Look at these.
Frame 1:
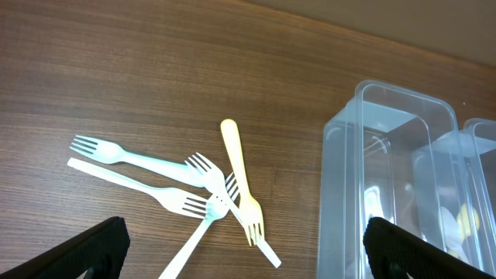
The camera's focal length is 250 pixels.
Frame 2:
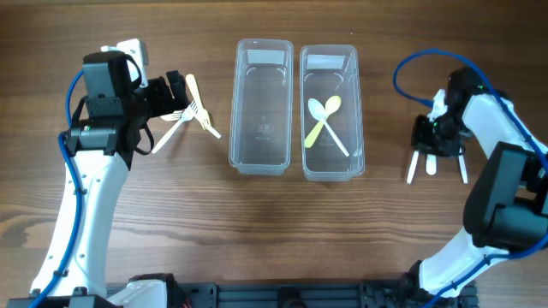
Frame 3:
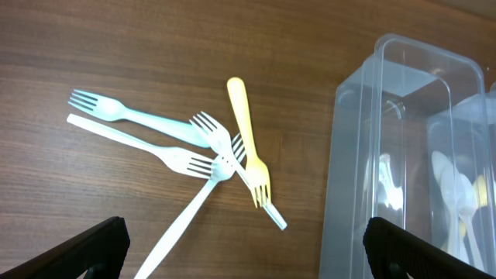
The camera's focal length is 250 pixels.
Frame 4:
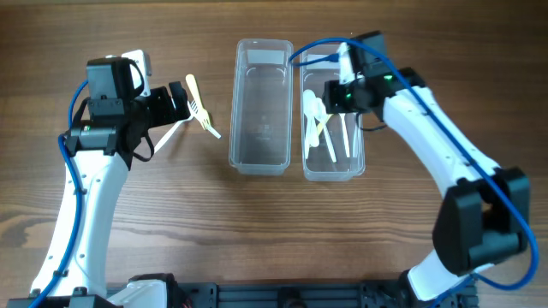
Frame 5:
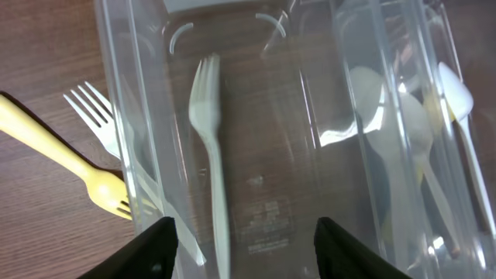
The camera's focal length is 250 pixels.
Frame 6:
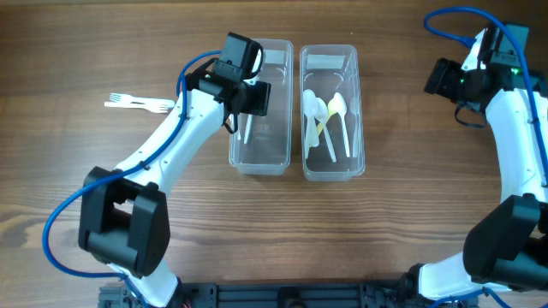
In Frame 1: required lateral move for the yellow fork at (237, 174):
Left.
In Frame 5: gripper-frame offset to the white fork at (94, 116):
Left by 12.4 cm / up by 0.0 cm / forward by 11.9 cm.
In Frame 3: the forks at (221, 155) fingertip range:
19.9 cm.
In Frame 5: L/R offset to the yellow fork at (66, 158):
Left by 14.4 cm.
